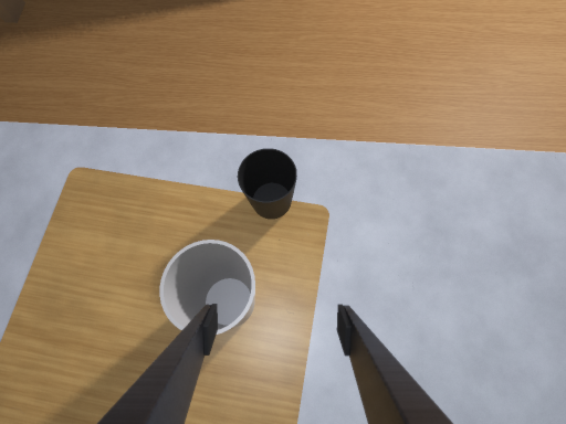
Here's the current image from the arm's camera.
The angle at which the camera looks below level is 70°.
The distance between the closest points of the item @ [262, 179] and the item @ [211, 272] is 2 inches.
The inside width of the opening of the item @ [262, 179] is 2 inches.
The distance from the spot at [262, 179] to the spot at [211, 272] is 5 inches.
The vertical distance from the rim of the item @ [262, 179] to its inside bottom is 3 inches.
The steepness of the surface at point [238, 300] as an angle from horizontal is 0°.
